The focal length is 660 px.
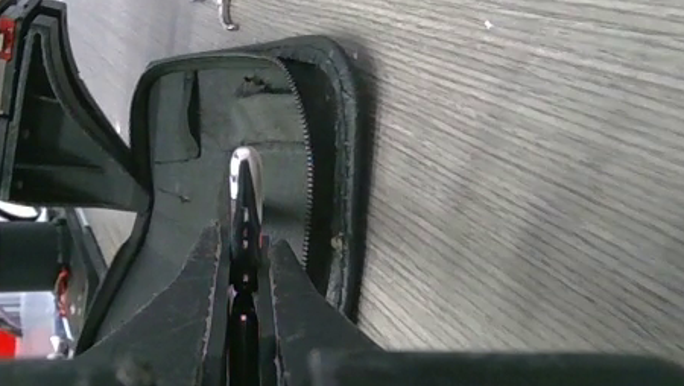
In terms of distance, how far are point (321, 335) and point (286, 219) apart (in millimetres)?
149

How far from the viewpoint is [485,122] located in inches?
6.40

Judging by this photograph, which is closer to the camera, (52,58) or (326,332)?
(326,332)

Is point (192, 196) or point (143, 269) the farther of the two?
point (143, 269)

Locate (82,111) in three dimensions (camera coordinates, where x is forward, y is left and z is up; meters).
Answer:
(0.335, 0.138, 0.043)

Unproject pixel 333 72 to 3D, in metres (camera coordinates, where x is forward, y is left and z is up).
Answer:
(0.209, 0.003, 0.038)

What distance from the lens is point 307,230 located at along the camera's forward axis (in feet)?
0.68

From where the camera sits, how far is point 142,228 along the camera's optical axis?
367mm

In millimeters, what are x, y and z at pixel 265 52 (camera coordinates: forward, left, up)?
(243, 29, 53)

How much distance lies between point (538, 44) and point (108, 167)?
26.4 cm

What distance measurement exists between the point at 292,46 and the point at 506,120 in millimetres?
98

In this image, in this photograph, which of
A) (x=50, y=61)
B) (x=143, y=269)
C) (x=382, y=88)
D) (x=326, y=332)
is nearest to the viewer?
(x=326, y=332)

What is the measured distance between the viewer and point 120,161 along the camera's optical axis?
0.35m

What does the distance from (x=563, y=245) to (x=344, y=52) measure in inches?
3.83

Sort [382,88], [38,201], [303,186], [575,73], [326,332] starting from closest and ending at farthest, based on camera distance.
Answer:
[326,332] < [575,73] < [382,88] < [303,186] < [38,201]

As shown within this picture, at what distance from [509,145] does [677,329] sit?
5.2cm

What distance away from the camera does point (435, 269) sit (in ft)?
0.58

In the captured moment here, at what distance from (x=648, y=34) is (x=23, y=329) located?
82.3 centimetres

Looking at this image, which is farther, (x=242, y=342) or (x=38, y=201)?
(x=38, y=201)

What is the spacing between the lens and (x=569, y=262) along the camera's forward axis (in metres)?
0.14

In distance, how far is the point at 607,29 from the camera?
0.14m

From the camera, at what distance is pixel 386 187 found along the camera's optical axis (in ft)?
0.64

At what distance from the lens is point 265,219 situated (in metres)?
0.25
